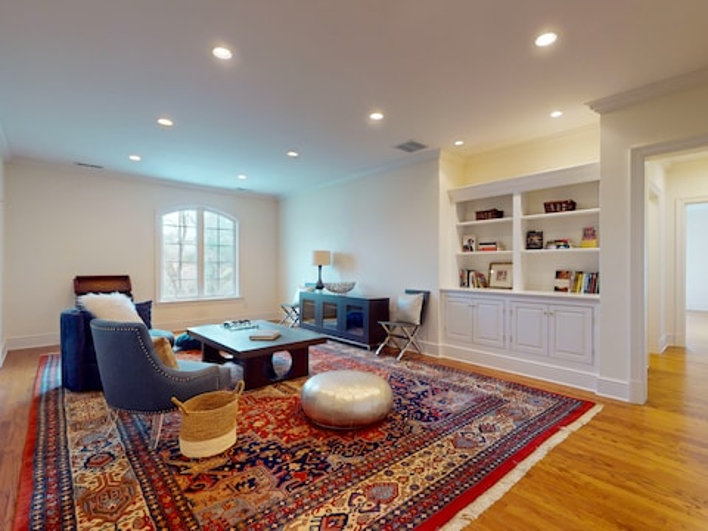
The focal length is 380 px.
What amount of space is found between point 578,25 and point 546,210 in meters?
2.31

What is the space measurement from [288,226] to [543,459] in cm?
643

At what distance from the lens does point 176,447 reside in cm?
256

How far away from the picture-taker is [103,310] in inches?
141

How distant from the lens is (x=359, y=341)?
218 inches

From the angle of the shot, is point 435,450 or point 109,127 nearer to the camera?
point 435,450

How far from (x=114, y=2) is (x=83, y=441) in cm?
279

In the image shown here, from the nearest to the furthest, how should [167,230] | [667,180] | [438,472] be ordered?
[438,472]
[667,180]
[167,230]

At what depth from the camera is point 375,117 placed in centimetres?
390

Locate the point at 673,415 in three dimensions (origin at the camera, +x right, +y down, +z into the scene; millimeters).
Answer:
(2615, 1222, 3053)

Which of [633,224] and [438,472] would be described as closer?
[438,472]

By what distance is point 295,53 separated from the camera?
2.75m

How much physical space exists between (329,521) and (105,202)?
250 inches

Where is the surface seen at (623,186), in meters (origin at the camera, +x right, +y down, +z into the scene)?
(2.44, -0.72, 3.40)

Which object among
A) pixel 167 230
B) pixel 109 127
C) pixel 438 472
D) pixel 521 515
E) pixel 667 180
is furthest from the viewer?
pixel 167 230

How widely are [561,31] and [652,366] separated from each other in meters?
4.09

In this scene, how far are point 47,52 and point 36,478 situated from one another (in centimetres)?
279

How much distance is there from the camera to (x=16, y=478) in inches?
89.6

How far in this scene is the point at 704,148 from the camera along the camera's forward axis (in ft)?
9.92

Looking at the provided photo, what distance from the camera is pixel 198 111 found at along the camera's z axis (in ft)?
12.4

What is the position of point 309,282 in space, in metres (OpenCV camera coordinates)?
(-0.85, 0.32, 7.38)

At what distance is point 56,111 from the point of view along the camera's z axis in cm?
383

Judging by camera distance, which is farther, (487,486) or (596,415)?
(596,415)
